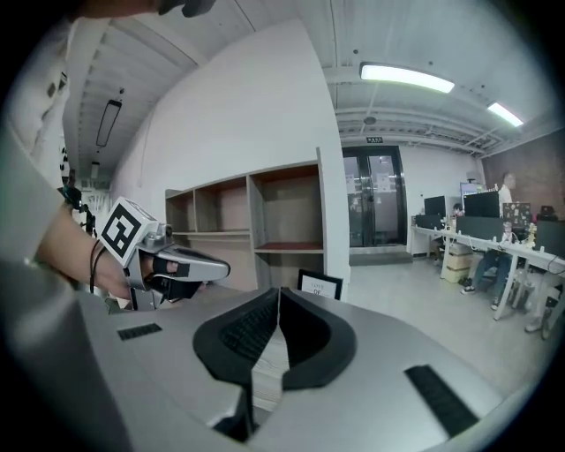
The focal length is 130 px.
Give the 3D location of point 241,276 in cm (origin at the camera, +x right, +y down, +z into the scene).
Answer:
(-21.7, 28.2, 63.7)

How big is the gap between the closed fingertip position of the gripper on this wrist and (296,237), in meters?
0.431

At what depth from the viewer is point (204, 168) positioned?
2.102 feet

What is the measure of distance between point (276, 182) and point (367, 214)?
291.1cm

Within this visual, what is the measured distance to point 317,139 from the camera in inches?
19.15

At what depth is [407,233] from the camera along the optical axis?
236.8cm

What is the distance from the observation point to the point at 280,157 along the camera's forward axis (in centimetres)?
53.0

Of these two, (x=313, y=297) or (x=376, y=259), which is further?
(x=376, y=259)

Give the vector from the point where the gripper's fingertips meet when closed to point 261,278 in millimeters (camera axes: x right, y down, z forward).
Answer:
(-82, 177, 403)

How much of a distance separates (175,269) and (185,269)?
0.014m

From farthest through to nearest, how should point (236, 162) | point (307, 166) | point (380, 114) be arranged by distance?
point (380, 114), point (236, 162), point (307, 166)

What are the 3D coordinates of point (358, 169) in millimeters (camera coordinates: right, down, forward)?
(1729, -1199, 2709)

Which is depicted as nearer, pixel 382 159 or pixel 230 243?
pixel 230 243

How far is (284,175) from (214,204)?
0.422m

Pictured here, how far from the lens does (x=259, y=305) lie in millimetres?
77

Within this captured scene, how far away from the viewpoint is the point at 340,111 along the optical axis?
168.2cm

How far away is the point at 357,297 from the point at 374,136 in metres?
2.990

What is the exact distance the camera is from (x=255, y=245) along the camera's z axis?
1.551 feet

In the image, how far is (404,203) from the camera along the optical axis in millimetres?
2394

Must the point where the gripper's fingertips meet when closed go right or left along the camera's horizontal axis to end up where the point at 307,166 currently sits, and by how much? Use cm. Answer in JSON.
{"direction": "right", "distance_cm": 8.2}

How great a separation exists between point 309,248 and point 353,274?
2.298 metres

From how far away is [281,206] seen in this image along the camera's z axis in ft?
1.790

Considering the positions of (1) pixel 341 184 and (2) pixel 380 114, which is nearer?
(1) pixel 341 184

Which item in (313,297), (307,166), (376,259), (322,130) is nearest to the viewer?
(313,297)

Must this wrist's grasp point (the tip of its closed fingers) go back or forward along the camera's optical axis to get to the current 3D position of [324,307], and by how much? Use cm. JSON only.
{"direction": "back", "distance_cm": 3.4}

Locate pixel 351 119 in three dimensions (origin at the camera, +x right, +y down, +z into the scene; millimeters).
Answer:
(1195, -1799, 1840)

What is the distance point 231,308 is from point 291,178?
51.0cm
